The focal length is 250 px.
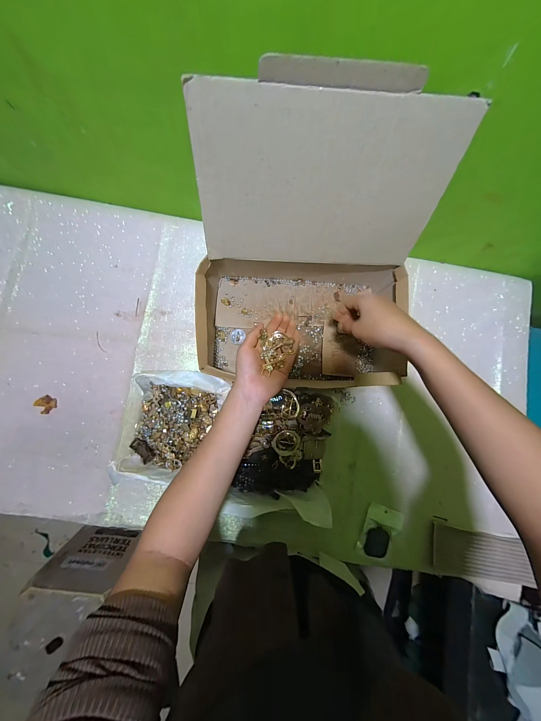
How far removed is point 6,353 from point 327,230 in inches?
24.06

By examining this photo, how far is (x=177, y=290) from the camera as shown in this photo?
0.496 metres

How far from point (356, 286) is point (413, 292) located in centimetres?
12.1

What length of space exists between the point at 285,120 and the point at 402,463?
555 millimetres

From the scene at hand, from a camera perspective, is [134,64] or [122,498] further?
[122,498]

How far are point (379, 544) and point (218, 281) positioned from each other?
0.576 m

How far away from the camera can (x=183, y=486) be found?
0.285 m

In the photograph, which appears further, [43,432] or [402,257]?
[43,432]

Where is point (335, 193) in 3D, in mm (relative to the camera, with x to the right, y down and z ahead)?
(85, -217, 323)

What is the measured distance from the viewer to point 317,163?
298 millimetres

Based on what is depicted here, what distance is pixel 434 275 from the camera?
50.9cm

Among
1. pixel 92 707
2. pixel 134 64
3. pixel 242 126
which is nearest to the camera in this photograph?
pixel 92 707

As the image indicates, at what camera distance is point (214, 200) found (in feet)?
1.072

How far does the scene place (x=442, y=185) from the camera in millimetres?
311

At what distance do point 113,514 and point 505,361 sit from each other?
795mm

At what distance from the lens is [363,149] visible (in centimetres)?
28.7

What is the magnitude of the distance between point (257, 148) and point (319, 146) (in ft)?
0.235

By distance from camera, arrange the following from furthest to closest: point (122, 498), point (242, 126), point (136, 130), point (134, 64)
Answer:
point (122, 498) → point (136, 130) → point (134, 64) → point (242, 126)

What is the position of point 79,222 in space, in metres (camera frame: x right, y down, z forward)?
(-0.376, -0.273, 0.488)

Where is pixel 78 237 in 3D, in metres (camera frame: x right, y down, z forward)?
(-0.378, -0.243, 0.488)

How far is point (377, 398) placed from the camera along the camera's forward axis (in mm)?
482

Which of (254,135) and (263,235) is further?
(263,235)

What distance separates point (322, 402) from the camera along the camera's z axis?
41.4 centimetres
